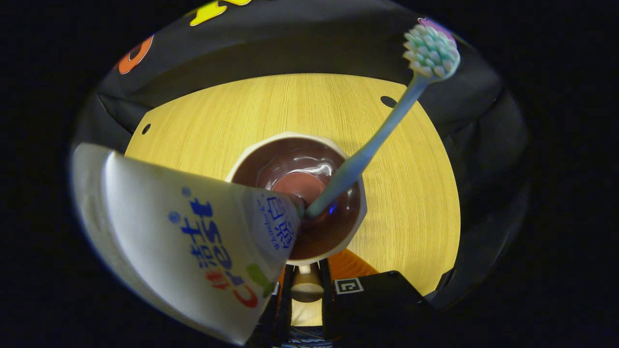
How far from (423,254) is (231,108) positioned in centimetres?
44.5

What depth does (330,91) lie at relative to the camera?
26.9 centimetres

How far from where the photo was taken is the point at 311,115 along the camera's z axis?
0.789ft

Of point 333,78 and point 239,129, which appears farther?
point 333,78

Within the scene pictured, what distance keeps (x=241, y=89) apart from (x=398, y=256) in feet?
1.500

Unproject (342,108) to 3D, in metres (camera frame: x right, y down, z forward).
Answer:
(0.062, -0.142, 0.249)

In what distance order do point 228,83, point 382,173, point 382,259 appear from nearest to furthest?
point 382,259, point 382,173, point 228,83

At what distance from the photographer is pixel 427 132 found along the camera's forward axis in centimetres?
23.9

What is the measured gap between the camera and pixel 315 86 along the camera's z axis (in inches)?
10.80

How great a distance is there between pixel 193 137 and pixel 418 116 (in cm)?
46.5

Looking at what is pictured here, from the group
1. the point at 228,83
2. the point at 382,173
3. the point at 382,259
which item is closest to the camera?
the point at 382,259

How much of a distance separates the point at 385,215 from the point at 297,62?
15.08 inches

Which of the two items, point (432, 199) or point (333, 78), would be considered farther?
point (333, 78)

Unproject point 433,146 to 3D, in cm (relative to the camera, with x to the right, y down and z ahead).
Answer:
(25.2, -7.2, 22.7)

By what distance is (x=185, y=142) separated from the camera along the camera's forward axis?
214mm

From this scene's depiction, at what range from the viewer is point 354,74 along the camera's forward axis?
10.15 inches

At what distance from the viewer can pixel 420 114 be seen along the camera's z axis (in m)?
0.259

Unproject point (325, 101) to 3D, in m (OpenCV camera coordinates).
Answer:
(0.034, -0.163, 0.256)

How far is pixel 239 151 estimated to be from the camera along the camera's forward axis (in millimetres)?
211

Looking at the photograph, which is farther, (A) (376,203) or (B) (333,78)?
(B) (333,78)

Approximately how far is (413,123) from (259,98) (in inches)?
12.36

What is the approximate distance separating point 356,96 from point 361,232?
11.15 inches

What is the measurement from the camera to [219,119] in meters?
0.235
